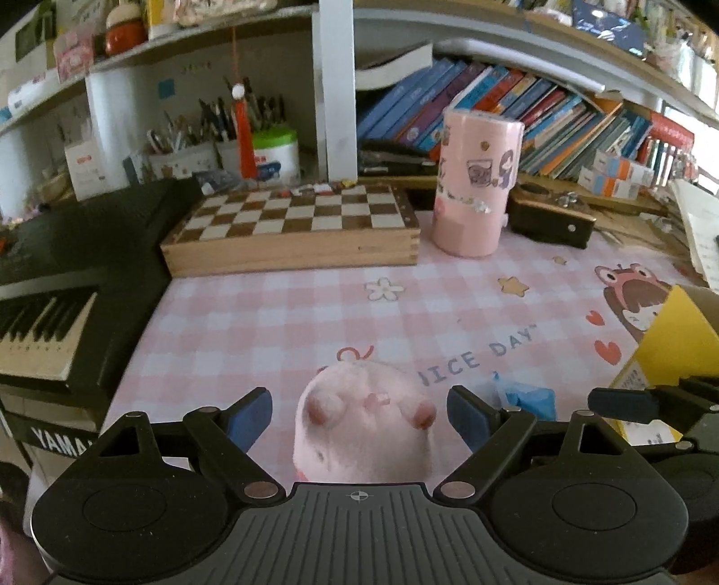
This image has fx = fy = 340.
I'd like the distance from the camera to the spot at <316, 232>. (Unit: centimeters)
Around 33.0 cm

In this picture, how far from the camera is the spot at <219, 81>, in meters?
Around 0.536 m

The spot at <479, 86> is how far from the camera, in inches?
Around 16.7 in

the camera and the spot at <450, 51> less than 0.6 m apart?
Yes

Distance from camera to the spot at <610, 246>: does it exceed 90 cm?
No

